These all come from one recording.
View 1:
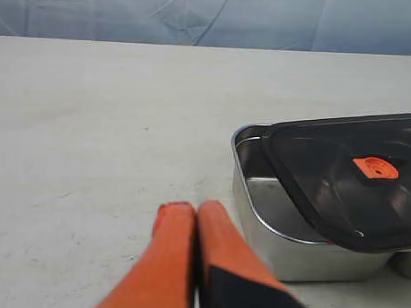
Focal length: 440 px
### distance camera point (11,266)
348 mm

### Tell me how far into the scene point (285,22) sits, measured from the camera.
776 mm

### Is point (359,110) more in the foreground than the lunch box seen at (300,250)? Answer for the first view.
No

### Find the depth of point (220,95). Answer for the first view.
600 mm

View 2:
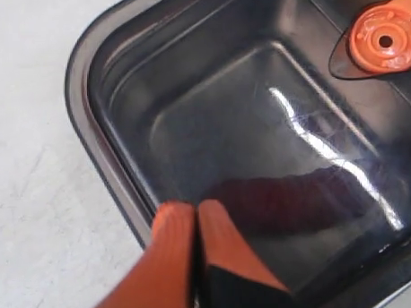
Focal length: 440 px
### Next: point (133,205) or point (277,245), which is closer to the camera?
Point (133,205)

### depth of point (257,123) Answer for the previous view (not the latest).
561 mm

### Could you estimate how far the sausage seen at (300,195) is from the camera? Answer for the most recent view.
238 mm

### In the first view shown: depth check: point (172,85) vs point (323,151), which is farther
Point (172,85)

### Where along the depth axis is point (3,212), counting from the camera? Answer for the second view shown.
247 mm

